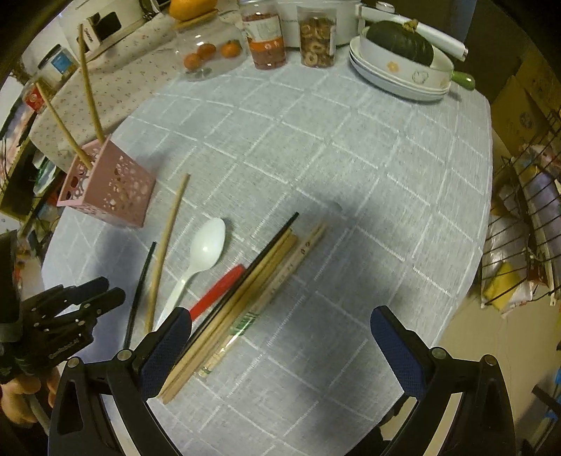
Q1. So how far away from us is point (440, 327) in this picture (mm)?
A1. 162 millimeters

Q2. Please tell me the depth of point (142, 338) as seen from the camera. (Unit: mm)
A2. 195 millimeters

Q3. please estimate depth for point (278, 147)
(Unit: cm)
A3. 22.7 centimeters

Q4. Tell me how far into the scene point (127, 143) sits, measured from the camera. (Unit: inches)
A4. 10.7 inches

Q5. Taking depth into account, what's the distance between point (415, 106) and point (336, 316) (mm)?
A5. 309 millimeters

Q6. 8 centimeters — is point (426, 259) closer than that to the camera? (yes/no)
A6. no

